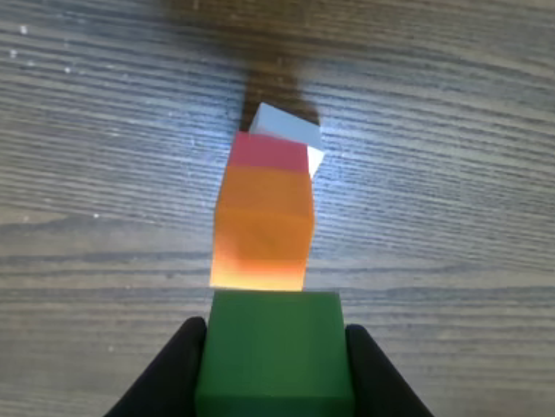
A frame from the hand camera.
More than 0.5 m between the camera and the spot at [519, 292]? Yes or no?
No.
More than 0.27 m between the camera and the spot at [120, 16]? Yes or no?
No.
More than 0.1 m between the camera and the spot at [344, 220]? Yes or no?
Yes.
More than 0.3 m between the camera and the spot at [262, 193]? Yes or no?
No.
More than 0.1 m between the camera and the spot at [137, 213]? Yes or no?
Yes.
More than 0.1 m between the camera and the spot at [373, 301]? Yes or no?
Yes.
